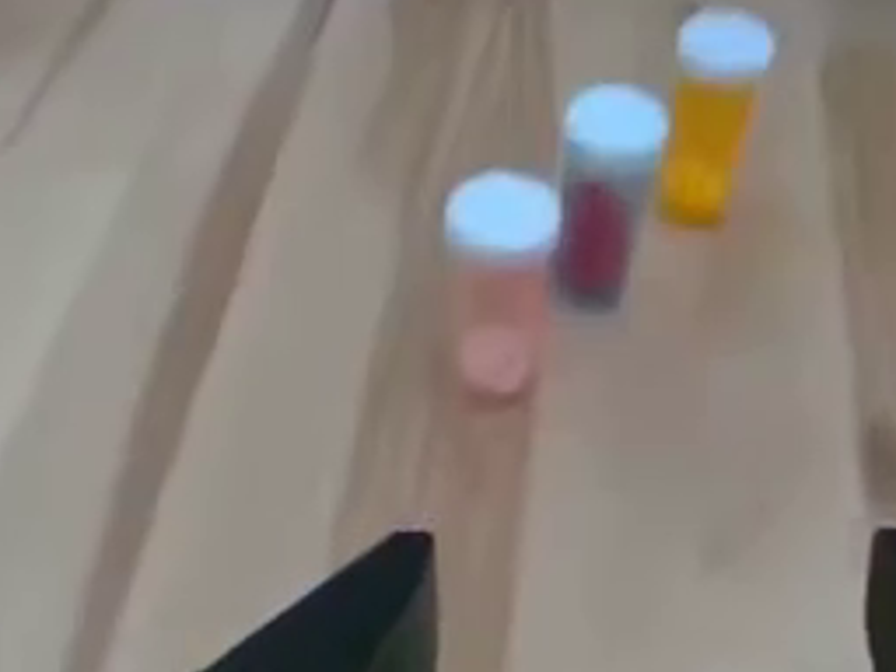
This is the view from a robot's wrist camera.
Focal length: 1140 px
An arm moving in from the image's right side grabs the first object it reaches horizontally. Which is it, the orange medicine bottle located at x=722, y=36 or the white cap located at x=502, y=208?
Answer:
the orange medicine bottle
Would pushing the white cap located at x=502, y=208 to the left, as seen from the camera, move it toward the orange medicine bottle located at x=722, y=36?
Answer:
no
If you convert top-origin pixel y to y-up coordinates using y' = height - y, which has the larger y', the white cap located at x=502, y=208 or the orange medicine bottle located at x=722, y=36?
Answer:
the orange medicine bottle
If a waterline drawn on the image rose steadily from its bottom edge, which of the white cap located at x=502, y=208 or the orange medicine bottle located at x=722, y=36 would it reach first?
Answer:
the white cap
